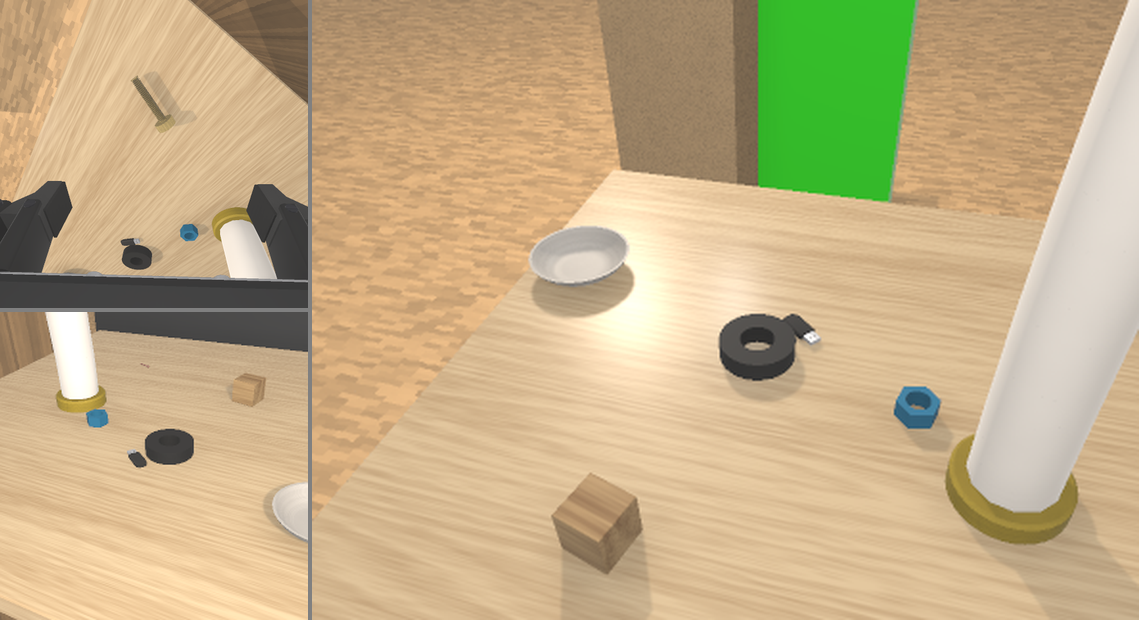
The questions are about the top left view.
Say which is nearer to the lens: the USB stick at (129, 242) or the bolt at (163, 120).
The bolt
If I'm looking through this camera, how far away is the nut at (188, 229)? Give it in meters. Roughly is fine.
0.40 meters
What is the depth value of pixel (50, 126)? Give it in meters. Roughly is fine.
0.32 meters
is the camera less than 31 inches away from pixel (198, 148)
Yes
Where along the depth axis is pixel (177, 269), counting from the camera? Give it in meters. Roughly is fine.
0.50 meters
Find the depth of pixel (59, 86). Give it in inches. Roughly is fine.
11 inches
